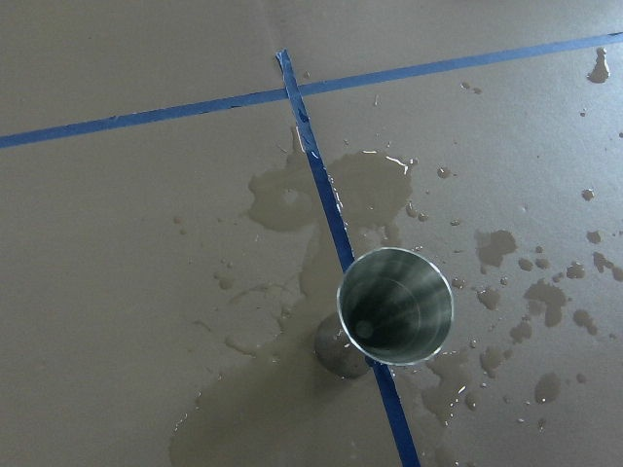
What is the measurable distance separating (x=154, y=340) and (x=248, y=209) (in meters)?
0.104

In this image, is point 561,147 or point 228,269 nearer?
point 228,269

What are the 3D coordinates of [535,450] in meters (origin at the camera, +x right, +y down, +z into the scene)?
(0.137, 0.132, 0.276)

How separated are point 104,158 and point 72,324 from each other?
0.117 metres

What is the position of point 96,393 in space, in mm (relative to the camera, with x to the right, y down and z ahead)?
(-126, 93, 265)

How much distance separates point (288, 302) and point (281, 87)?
0.557 ft

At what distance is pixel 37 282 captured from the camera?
0.284 metres

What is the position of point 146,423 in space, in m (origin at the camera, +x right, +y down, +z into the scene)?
(-0.096, 0.109, 0.262)

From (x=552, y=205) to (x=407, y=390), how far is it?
0.178 m

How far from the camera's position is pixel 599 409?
0.288m

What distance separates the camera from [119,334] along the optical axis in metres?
0.278

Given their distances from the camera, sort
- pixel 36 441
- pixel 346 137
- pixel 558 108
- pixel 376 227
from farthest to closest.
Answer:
pixel 558 108 → pixel 346 137 → pixel 376 227 → pixel 36 441

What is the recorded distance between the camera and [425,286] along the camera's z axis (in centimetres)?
19.5

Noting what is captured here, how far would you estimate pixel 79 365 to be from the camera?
0.884 ft

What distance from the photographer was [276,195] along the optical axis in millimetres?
320

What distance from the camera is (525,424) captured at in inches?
11.05

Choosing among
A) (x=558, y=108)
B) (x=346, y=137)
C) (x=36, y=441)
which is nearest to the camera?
(x=36, y=441)

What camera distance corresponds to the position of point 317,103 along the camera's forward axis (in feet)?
1.150

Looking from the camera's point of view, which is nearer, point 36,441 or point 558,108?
point 36,441

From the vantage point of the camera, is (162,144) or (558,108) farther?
(558,108)

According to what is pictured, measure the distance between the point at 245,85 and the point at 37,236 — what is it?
182 mm

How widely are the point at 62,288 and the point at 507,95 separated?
0.360m

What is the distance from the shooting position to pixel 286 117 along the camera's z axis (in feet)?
1.128
